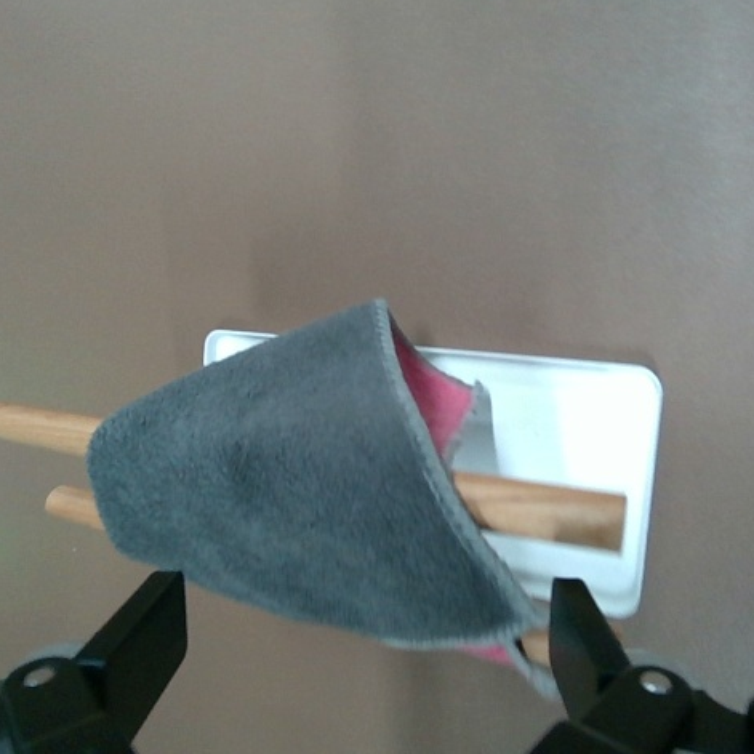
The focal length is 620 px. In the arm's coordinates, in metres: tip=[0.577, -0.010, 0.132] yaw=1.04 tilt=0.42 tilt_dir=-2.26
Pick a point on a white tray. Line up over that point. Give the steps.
White tray: pixel (569, 421)
Where the gripper would land: (386, 598)
Gap right in the picture ≈ 0.030 m
Gap up in the picture ≈ 0.038 m
Picture right, in the arm's axes = (cos(yaw), sin(yaw)) = (cos(1.04), sin(1.04)) = (0.506, 0.862)
Picture up, in the arm's axes = (-sin(yaw), cos(yaw)) = (-0.862, 0.506)
Move = gap right × picture right + gap up × picture up = 0.030 × (0.506, 0.862) + 0.038 × (-0.862, 0.506) = (-0.018, 0.045) m
Target = tip + move = (0.577, -0.010) + (-0.018, 0.045) = (0.559, 0.035) m
Length of the move = √((-0.018)² + 0.045²) = 0.048 m
Lined up before moving (within 0.02 m)? 0.048 ≥ 0.02, so no
